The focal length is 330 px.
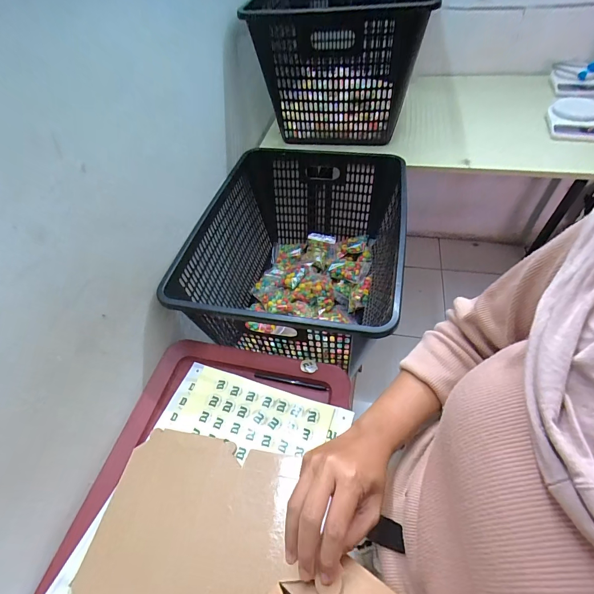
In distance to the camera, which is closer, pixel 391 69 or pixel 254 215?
pixel 391 69

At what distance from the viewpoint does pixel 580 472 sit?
14.8 centimetres

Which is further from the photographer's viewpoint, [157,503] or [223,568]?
[157,503]

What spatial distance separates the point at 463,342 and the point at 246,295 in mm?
662

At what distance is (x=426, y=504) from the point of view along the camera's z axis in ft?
0.83

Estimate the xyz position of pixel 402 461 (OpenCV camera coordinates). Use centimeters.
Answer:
(10.7, 16.7, 33.8)

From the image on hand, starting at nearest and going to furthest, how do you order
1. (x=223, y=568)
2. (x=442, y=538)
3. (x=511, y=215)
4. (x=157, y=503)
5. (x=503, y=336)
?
1. (x=442, y=538)
2. (x=503, y=336)
3. (x=223, y=568)
4. (x=157, y=503)
5. (x=511, y=215)

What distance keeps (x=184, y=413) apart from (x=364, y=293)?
53.2cm

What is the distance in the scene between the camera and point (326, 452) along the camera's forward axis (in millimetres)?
290

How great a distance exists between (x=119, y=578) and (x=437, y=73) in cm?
151.5

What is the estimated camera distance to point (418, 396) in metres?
0.34

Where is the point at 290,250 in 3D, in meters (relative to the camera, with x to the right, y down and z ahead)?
(-0.021, -0.150, 1.078)

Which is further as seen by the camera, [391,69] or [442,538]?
[391,69]

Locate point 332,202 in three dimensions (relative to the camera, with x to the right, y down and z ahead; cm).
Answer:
(10.2, -27.6, 97.5)

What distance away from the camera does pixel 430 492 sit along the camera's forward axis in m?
0.25

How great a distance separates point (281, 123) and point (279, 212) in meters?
0.24

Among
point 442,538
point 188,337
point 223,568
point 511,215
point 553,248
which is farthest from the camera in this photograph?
point 511,215

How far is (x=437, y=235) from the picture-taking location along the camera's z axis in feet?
6.16

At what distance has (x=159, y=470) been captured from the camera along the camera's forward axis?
0.54 metres

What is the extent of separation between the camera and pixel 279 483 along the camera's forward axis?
500 mm

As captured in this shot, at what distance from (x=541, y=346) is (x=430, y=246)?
183.2cm

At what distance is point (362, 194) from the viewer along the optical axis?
37.02 inches

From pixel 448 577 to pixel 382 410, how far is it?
137 mm
